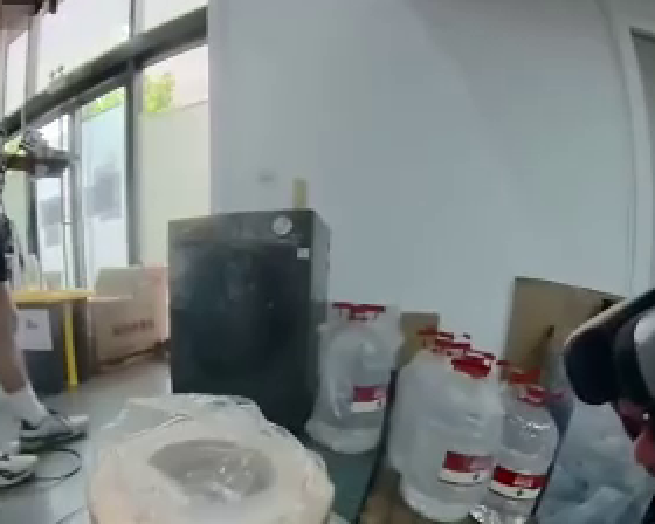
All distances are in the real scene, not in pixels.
what is distance between the spot at (164,78) and the spot at (473,321) I'd say 2.86 m.
How much distance separates the camera from the spot at (164,120)? It's roughly 2.79 m from the lens.
Where in the image do you see a bottle, and how far from the camera (in m)? (352,389), 1.22 m
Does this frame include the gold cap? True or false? false
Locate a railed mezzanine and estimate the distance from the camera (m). There isn't a railed mezzanine in this view.
